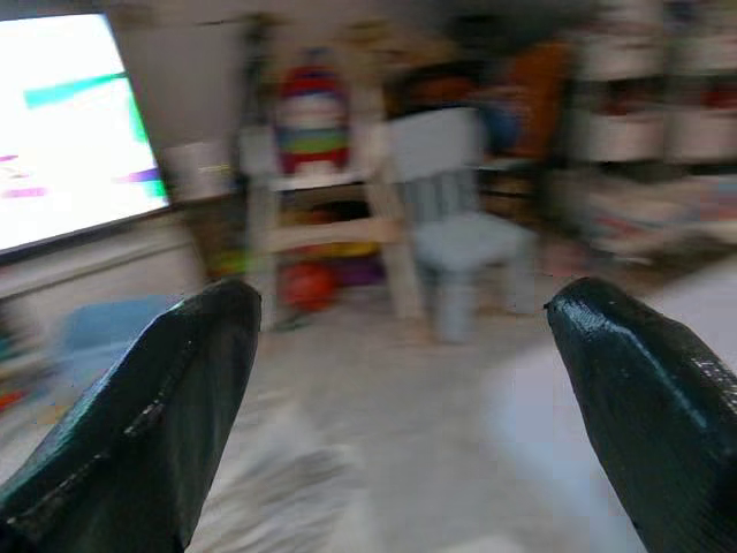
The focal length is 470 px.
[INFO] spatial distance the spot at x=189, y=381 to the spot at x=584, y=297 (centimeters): 7
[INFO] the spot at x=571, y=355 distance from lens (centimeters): 9
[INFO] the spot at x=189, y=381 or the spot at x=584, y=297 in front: spot at x=189, y=381
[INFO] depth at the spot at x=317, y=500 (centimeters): 101
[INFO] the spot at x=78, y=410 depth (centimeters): 6
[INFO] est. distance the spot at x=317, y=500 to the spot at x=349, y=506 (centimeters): 7
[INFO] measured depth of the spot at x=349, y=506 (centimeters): 99
